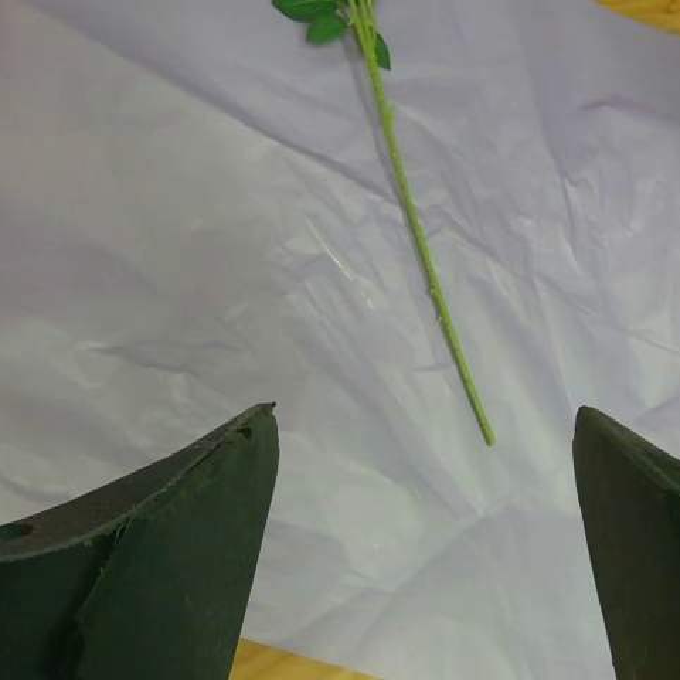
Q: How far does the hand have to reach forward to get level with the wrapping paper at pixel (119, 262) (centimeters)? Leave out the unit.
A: 16.2
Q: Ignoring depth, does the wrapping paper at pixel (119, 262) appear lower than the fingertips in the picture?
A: no
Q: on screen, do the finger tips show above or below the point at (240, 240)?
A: below
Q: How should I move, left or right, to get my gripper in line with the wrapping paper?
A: left
